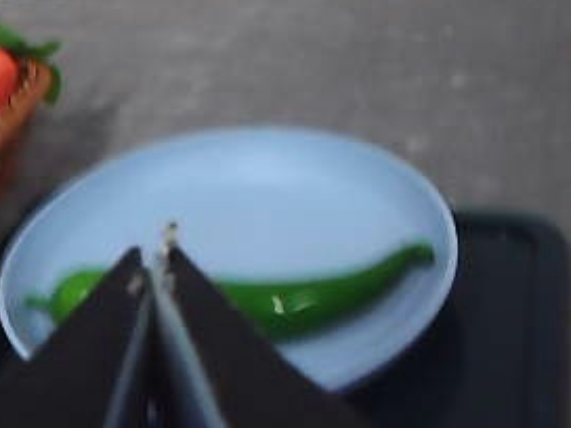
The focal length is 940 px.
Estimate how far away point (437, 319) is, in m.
0.383
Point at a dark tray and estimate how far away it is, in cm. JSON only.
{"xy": [479, 387], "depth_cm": 34.8}
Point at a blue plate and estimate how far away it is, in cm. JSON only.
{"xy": [269, 202], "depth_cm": 46.3}
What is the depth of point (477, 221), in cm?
43.3
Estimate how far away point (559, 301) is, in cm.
37.9
